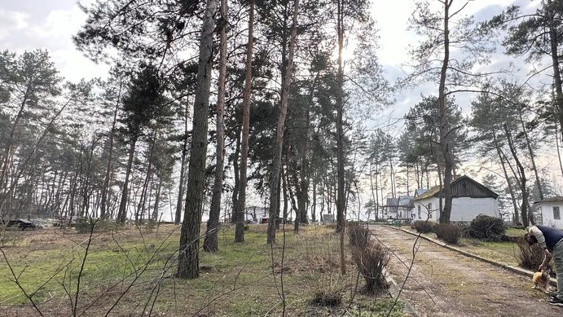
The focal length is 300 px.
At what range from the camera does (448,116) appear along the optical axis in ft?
68.9

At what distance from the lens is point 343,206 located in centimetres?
615

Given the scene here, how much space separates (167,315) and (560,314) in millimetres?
5670

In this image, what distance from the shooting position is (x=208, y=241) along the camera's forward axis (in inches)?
386

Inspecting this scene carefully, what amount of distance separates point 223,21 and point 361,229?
18.5 feet

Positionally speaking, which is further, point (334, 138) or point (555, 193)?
point (555, 193)

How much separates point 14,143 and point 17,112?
7.97 ft

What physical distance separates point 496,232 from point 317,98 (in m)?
12.3

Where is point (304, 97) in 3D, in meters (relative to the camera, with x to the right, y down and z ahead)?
(1.50, -3.58, 17.69)

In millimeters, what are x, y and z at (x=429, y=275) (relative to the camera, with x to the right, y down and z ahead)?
(3653, 2861, 6993)

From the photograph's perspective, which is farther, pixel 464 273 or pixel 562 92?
pixel 562 92

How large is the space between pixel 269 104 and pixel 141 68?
770cm

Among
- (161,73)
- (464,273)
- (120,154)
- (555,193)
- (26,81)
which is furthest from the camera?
(555,193)

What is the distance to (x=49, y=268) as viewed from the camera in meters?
8.77

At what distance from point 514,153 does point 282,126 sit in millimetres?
22196

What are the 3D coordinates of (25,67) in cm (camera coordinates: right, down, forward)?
(-1778, -654, 2455)

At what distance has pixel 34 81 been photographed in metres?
24.5

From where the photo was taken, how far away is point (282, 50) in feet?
48.4

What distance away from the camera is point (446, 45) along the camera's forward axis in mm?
14574

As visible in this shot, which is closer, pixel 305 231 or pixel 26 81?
pixel 305 231

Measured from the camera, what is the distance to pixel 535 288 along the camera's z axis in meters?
5.41

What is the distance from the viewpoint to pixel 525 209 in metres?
20.3

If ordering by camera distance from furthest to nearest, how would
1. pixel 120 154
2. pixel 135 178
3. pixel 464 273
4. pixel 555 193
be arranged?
pixel 555 193 → pixel 135 178 → pixel 120 154 → pixel 464 273
